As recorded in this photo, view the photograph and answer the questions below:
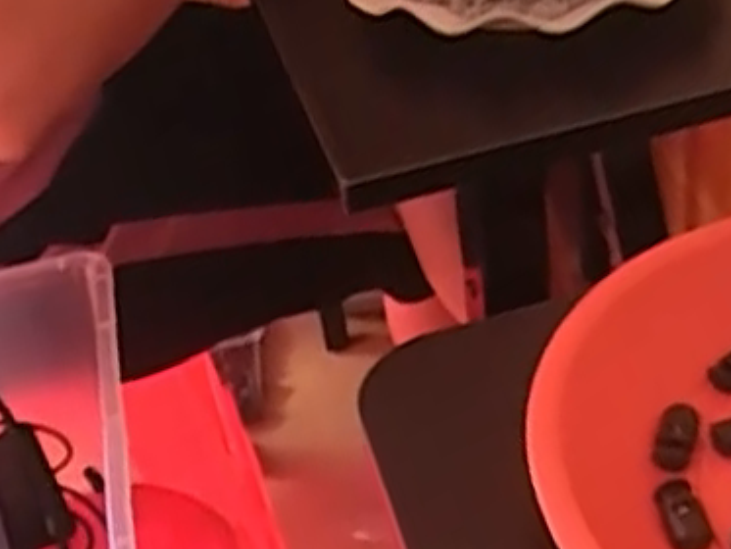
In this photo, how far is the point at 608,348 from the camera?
1.198 feet

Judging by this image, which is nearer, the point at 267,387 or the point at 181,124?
the point at 181,124

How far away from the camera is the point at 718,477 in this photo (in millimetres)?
341

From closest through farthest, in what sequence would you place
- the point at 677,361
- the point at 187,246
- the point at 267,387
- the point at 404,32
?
the point at 677,361 → the point at 404,32 → the point at 187,246 → the point at 267,387

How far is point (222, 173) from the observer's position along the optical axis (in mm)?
1269

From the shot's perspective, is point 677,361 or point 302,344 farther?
point 302,344

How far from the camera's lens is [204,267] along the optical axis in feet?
2.857

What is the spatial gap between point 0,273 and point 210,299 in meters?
0.182

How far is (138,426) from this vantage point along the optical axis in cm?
90.0

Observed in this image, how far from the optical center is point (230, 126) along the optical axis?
1234mm

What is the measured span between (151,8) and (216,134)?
62.2 centimetres

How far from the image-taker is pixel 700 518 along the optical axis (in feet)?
1.070

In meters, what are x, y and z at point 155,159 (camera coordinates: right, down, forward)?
(-0.207, -0.113, 1.223)

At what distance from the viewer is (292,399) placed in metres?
1.505

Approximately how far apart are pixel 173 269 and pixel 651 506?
0.567 m

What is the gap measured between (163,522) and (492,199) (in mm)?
359

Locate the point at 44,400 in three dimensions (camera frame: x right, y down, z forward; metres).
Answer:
(-0.228, 0.090, 0.891)

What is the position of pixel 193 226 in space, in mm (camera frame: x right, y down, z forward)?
(-119, -33, 856)

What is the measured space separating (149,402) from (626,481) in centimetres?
64.6

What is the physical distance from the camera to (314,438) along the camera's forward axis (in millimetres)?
1446

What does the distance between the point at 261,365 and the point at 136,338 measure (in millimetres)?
648

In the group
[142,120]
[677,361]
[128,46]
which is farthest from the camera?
[142,120]

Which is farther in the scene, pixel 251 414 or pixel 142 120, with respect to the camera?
pixel 251 414
